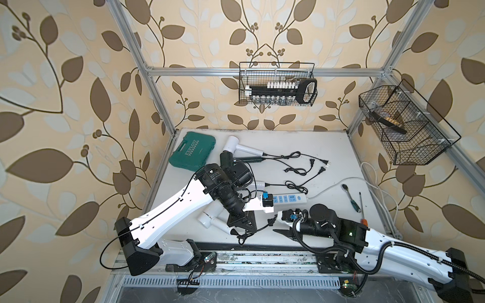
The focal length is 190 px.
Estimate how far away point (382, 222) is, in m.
0.867
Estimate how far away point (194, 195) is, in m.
0.440
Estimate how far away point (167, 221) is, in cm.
41.1
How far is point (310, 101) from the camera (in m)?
0.905
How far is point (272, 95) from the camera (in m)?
0.871
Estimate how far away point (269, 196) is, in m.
0.544
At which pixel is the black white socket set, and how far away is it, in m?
(302, 90), 0.848 m
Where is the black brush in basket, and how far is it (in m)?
(396, 126), 0.761 m
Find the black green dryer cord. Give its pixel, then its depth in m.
(299, 171), 1.032 m
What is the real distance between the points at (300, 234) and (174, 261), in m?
0.415
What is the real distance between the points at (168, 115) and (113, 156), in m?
0.488
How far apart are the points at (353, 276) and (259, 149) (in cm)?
72.2
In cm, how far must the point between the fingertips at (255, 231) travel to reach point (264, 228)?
3.0
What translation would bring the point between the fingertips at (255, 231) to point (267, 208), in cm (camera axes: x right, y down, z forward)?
3.3, -9.1, -5.3
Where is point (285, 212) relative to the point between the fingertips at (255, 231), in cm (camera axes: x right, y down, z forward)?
9.4, -6.3, -0.9
